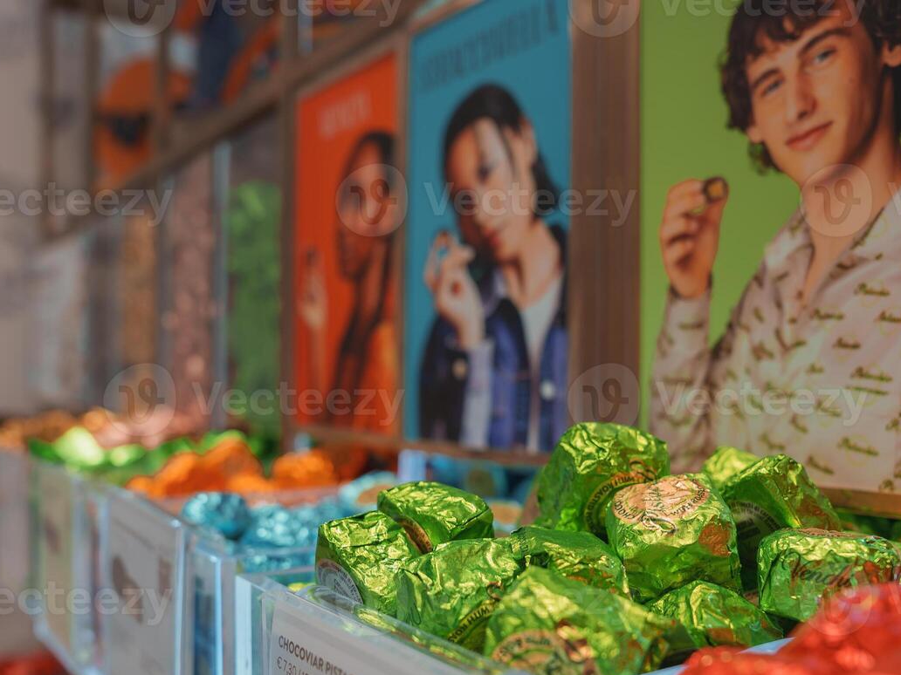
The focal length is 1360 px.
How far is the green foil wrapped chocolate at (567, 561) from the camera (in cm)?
31.6
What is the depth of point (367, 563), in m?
0.338
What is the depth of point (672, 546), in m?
0.320
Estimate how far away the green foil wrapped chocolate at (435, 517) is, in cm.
34.8
